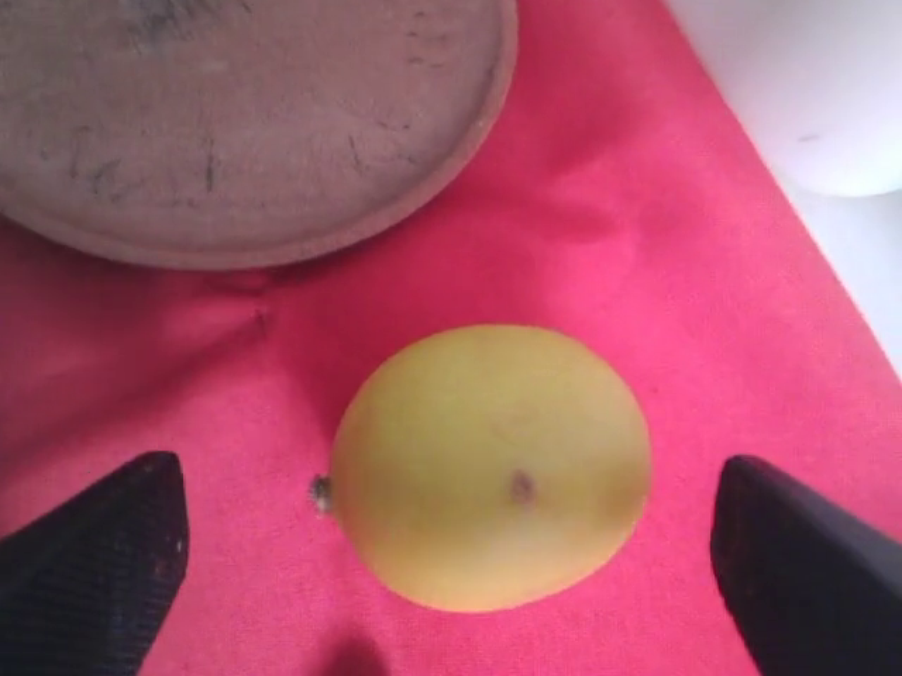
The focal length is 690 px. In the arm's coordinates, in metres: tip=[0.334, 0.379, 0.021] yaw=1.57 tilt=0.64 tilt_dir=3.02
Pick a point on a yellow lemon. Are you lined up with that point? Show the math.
Yellow lemon: pixel (493, 466)
Spot straight below the gripper: (444, 495)
Error right in the image ≈ 0.007 m
Error up in the image ≈ 0.004 m
Image right, in the arm's axes = (cos(yaw), sin(yaw)) = (cos(1.57), sin(1.57)) = (0.001, 1.000)
Image up, in the arm's axes = (-sin(yaw), cos(yaw)) = (-1.000, 0.001)
Move = error right × image right + error up × image up = 0.007 × (0.001, 1.000) + 0.004 × (-1.000, 0.001) = (-0.004, 0.007) m
New position = tip + move = (0.334, 0.379) + (-0.004, 0.007) = (0.330, 0.386) m
Length of the move = √((-0.004)² + 0.007²) = 0.008 m
Lined up (within 0.02 m)? 0.008 < 0.02, so yes
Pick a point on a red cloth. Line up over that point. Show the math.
Red cloth: pixel (620, 211)
Spot straight below the gripper: (444, 495)
Error right in the image ≈ 0.049 m
Error up in the image ≈ 0.074 m
Image right, in the arm's axes = (cos(yaw), sin(yaw)) = (cos(1.57), sin(1.57)) = (0.001, 1.000)
Image up, in the arm's axes = (-sin(yaw), cos(yaw)) = (-1.000, 0.001)
Move = error right × image right + error up × image up = 0.049 × (0.001, 1.000) + 0.074 × (-1.000, 0.001) = (-0.074, 0.049) m
New position = tip + move = (0.334, 0.379) + (-0.074, 0.049) = (0.260, 0.428) m
Length of the move = √((-0.074)² + 0.049²) = 0.089 m
Lined up to begin with (within 0.02 m)? 0.089 ≥ 0.02, so no
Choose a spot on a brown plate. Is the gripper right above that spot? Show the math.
Brown plate: pixel (241, 114)
Spot straight below the gripper: (444, 495)
Error right in the image ≈ -0.049 m
Error up in the image ≈ 0.091 m
Image right, in the arm's axes = (cos(yaw), sin(yaw)) = (cos(1.57), sin(1.57)) = (0.001, 1.000)
Image up, in the arm's axes = (-sin(yaw), cos(yaw)) = (-1.000, 0.001)
Move = error right × image right + error up × image up = -0.049 × (0.001, 1.000) + 0.091 × (-1.000, 0.001) = (-0.091, -0.049) m
New position = tip + move = (0.334, 0.379) + (-0.091, -0.049) = (0.243, 0.330) m
Length of the move = √((-0.091)² + (-0.049)²) = 0.103 m
Lined up (within 0.02 m)? 0.103 ≥ 0.02, so no
